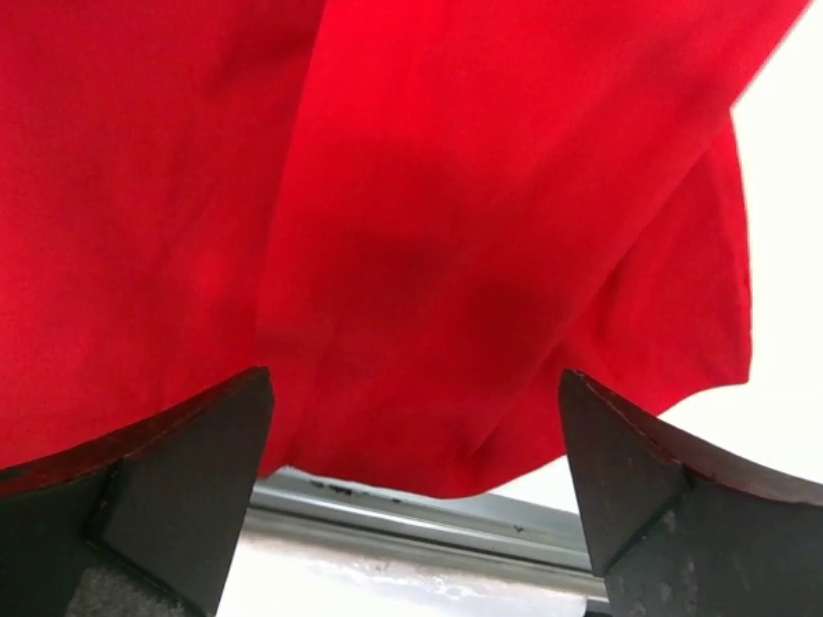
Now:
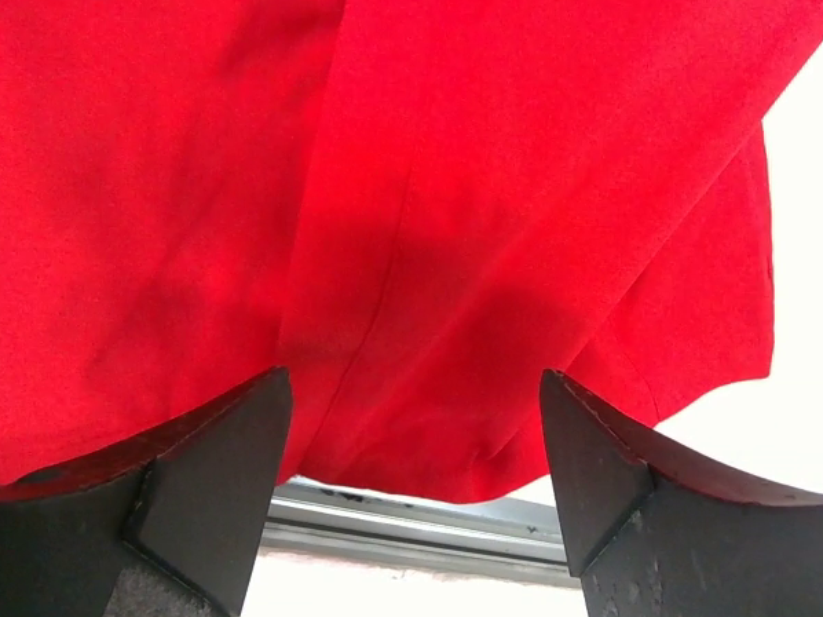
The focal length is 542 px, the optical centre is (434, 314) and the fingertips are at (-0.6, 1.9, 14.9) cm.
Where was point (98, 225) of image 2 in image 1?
[95, 228]
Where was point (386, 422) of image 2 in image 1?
[367, 415]
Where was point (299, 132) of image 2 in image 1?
[281, 142]
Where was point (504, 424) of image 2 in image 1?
[484, 420]
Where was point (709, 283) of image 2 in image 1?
[686, 285]
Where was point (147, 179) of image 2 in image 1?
[143, 186]
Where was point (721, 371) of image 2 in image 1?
[700, 376]
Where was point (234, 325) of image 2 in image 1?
[224, 320]
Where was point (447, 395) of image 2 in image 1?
[425, 394]
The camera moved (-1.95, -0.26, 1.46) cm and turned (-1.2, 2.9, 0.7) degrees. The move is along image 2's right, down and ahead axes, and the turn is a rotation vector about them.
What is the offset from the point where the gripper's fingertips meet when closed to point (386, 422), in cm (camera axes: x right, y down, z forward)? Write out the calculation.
Match in image 1: (367, 415)
Lens distortion: small
Corrected for the turn = (367, 415) rotated by (1.2, -2.9, -0.7) degrees = (340, 405)
Disparity in x = 340 - 386 = -46 px
Pixels from centre = 340 - 434 = -94 px
Depth = (focal length * move right - pixels from centre * move ahead) / disparity = (542 * (-1.95) - (-94) * 1.46) / (-46) = (-1056.9 - (-137.24)) / (-46) = -919.66 / (-46) = 20.0 cm
Right of the camera = (x - centre x) * depth / focal length = (386 - 434) * 20.0 / 542 = -1.8 cm
Down from the camera = (y - centre y) * depth / focal length = (422 - 314) * 20.0 / 542 = 4.0 cm
Offset = (right, down, depth) - fingertips = (-1.8, 4.0, 20.0) - (-0.6, 1.9, 14.9) = (-1.2, 2.1, 5.1) cm
If I closed now, would that point be between the fingertips? no
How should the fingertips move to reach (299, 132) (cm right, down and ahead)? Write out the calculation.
Match in image 1: (281, 142)
Lens distortion: small
Corrected for the turn = (281, 142) rotated by (1.2, -2.9, -0.7) degrees = (248, 129)
Disparity in x = 248 - 299 = -51 px
Pixels from centre = 248 - 434 = -186 px
Depth = (focal length * move right - pixels from centre * move ahead) / disparity = (542 * (-1.95) - (-186) * 1.46) / (-51) = (-1056.9 - (-271.56)) / (-51) = -785.34 / (-51) = 15.4 cm
Right of the camera = (x - centre x) * depth / focal length = (299 - 434) * 15.4 / 542 = -3.8 cm
Down from the camera = (y - centre y) * depth / focal length = (132 - 314) * 15.4 / 542 = -5.2 cm
Offset = (right, down, depth) - fingertips = (-3.8, -5.2, 15.4) - (-0.6, 1.9, 14.9) = (-3.2, -7.1, 0.5) cm
If I closed now, would that point be between the fingertips? no
